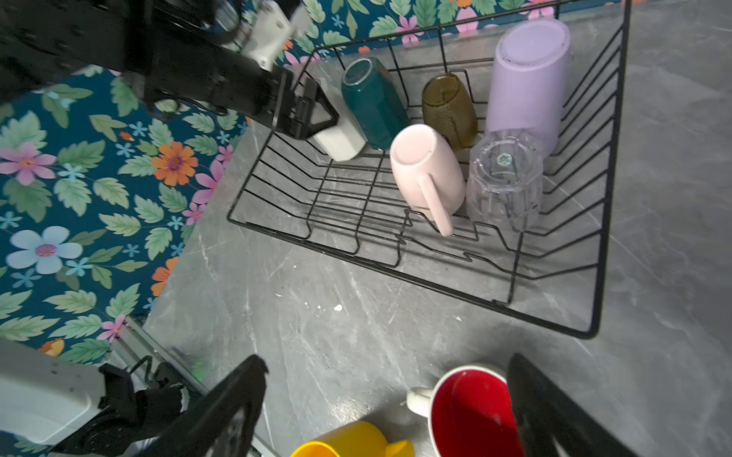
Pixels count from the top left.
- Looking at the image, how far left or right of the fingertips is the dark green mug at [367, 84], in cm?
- left by 1.7 centimeters
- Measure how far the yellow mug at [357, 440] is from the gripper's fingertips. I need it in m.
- 0.227 meters
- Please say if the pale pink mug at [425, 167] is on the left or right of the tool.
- right
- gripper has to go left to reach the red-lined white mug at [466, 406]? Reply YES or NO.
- NO
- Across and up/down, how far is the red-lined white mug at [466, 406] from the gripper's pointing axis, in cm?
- right by 9.0 centimeters; down by 20.2 centimeters
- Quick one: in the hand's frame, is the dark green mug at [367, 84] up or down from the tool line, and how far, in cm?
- up by 8.6 centimeters
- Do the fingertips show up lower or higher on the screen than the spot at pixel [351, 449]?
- higher
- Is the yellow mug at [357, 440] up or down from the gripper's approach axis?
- down
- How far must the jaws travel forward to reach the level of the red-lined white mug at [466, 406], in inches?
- 3.8 inches
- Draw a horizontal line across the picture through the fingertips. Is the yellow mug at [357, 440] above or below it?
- below
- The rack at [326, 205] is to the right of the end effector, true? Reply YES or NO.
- NO
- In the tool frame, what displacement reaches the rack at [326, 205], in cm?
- left by 10.0 centimeters; down by 10.3 centimeters; forward by 37.6 centimeters
